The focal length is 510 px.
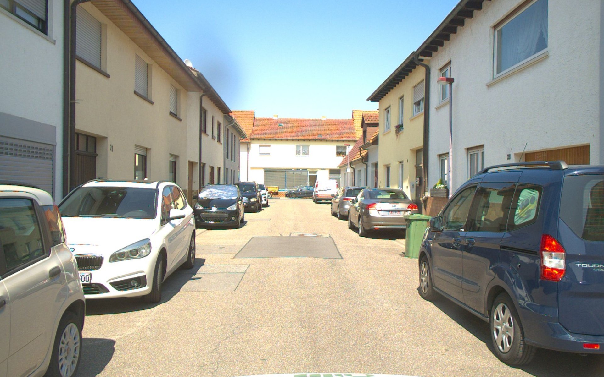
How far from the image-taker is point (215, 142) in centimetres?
3170

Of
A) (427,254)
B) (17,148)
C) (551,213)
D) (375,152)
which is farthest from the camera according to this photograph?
(375,152)

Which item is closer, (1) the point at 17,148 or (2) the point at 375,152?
(1) the point at 17,148

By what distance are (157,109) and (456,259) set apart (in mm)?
14416

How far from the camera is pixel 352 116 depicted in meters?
64.2

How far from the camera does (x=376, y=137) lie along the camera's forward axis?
29044 millimetres

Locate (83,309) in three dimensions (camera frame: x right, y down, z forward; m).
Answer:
(-1.81, 0.96, 4.12)

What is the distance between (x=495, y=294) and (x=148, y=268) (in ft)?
13.0

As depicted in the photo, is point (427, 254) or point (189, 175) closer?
point (427, 254)

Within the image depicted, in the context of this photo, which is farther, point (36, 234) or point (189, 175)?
point (189, 175)

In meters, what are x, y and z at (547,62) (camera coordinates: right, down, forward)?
(4.70, -2.28, 9.92)

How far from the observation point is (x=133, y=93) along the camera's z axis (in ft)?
49.8

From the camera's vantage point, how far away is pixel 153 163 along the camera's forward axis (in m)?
17.5

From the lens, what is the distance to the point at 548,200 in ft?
13.8

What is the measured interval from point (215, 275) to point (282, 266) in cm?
132

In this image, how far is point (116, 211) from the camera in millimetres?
8341

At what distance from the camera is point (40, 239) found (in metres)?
3.63

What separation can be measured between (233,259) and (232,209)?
7428 millimetres

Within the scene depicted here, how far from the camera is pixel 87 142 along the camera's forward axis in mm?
13111

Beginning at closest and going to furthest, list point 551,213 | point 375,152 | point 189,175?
point 551,213 → point 189,175 → point 375,152

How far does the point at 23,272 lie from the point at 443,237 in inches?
185

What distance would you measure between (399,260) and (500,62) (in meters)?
5.84

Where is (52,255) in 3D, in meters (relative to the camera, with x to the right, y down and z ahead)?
(-1.84, 0.48, 3.67)
